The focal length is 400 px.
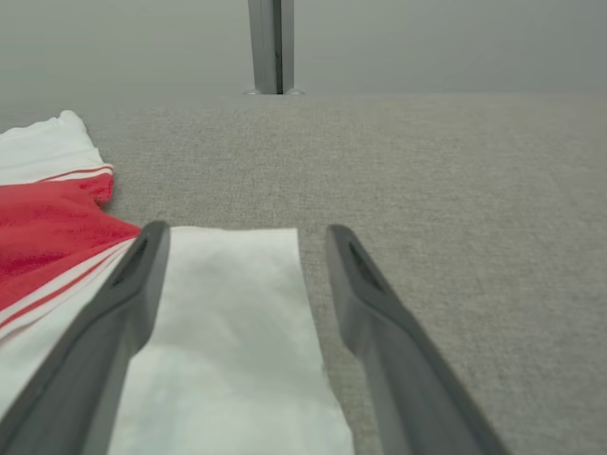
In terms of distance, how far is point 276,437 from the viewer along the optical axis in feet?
0.421

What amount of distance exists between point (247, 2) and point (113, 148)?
0.396 metres

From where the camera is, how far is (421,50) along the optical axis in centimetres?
58.3

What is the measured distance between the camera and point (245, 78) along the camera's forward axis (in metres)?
0.621

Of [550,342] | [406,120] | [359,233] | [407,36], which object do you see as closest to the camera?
[550,342]

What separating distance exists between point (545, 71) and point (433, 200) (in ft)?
1.659

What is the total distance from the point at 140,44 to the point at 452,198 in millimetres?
568

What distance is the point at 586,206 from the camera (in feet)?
0.709

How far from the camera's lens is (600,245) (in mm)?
195

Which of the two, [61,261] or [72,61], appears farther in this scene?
[72,61]

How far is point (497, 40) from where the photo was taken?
567 millimetres

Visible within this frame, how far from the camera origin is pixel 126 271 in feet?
0.279

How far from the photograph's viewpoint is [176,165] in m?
0.244

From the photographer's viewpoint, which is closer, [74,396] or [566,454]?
[74,396]

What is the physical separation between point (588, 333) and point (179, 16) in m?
0.610

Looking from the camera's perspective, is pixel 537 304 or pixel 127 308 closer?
pixel 127 308

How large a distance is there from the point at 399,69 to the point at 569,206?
0.447 meters

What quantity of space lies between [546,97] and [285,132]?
0.700ft

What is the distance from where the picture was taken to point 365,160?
0.246 meters

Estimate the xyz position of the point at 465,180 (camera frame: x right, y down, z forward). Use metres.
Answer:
(0.089, -0.027, 0.232)

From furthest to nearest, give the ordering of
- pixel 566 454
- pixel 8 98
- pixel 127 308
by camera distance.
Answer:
pixel 8 98
pixel 566 454
pixel 127 308

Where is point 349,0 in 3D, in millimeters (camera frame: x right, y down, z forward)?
(64, -314, 543)

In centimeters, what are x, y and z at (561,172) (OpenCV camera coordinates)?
(14.5, -3.1, 24.0)
